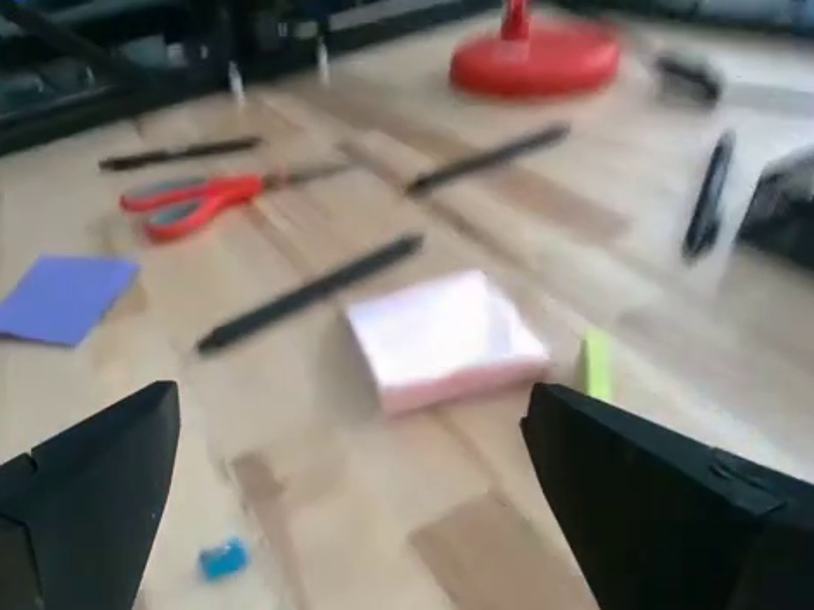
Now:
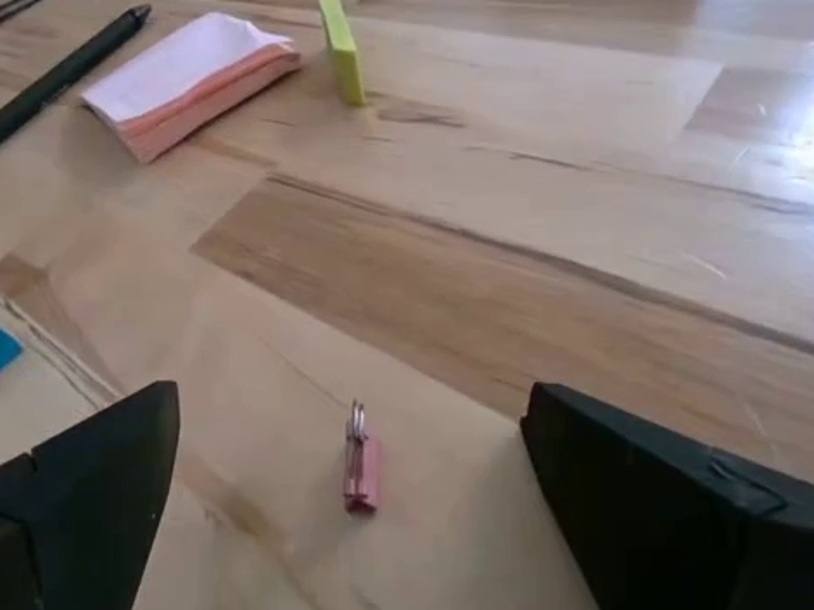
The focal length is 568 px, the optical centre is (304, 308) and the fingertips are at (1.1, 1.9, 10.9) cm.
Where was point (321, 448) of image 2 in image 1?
out of view
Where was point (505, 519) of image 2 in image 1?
out of view
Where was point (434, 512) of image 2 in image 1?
out of view
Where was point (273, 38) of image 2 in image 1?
[531, 344]
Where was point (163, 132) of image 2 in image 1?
[412, 398]
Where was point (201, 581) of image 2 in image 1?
out of view
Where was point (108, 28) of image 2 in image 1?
[382, 249]
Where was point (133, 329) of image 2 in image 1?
[343, 595]
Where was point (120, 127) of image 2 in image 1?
[382, 387]
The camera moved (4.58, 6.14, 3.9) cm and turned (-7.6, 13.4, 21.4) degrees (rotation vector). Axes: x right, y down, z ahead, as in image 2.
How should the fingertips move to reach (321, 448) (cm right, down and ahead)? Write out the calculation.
In image 1: out of view, so can't triangulate
Depth ~ 12.4 cm
Right of the camera = (x - centre x) * depth / focal length = (321 - 304) * 12.4 / 568 = 0.4 cm
Down from the camera = (y - centre y) * depth / focal length = (448 - 308) * 12.4 / 568 = 3.1 cm
Offset = (right, down, depth) - fingertips = (0.4, 3.1, 12.4) - (1.1, 1.9, 10.9) = (-0.7, 1.2, 1.5) cm
Is that point where the fingertips would close? maybe
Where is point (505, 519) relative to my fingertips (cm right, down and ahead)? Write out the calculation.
In image 1: out of view, so can't triangulate
Depth ~ 10.6 cm
Right of the camera = (x - centre x) * depth / focal length = (505 - 304) * 10.6 / 568 = 3.8 cm
Down from the camera = (y - centre y) * depth / focal length = (519 - 308) * 10.6 / 568 = 3.9 cm
Offset = (right, down, depth) - fingertips = (3.8, 3.9, 10.6) - (1.1, 1.9, 10.9) = (2.7, 2.0, -0.3) cm
Is that point where the fingertips would close? no
